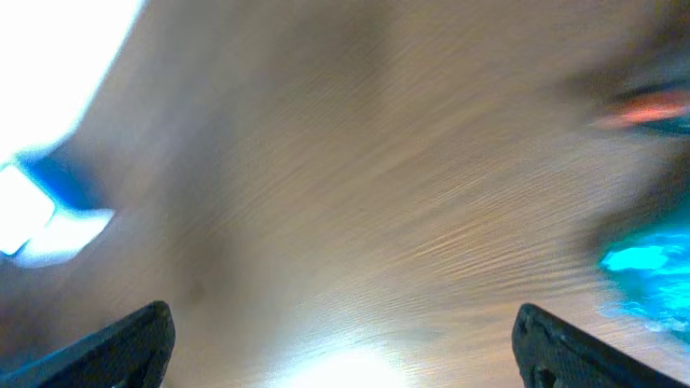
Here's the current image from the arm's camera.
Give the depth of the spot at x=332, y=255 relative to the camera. 29.2 cm
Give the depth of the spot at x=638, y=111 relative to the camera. 18.4 cm
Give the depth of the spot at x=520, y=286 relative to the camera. 23.1 cm
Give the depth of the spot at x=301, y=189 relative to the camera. 29.1 cm
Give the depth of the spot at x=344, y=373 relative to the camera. 31.4 cm
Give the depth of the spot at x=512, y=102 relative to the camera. 21.0 cm
